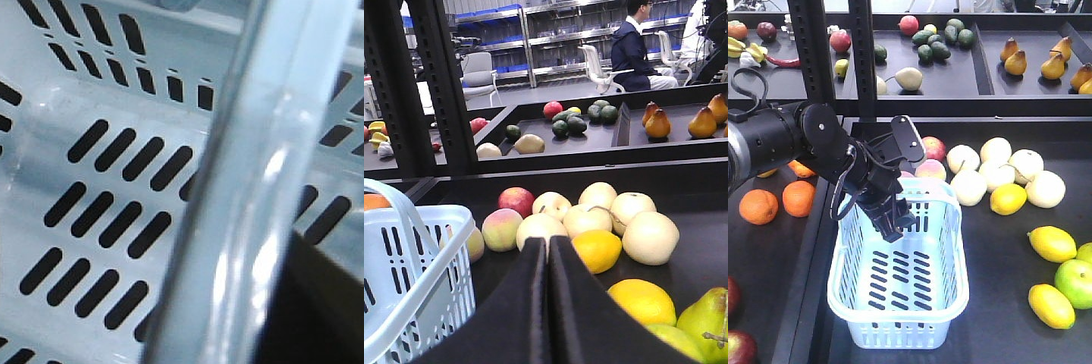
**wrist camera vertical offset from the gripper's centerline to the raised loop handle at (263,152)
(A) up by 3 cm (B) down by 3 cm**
A

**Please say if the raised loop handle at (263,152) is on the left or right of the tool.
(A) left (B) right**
B

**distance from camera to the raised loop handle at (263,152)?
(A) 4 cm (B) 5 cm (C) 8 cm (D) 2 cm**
C

